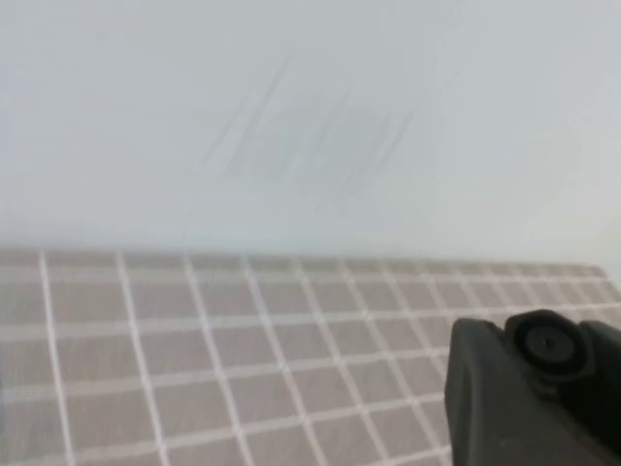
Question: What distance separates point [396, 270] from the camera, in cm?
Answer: 57.4 cm

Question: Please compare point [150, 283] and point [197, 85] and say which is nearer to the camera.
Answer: point [197, 85]

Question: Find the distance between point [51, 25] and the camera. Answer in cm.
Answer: 29.7 cm

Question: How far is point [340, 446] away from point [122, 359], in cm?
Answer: 15.3 cm

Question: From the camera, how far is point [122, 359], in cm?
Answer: 37.4 cm

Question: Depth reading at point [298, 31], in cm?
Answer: 35.1 cm

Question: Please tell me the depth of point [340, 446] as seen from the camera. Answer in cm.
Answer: 39.4 cm

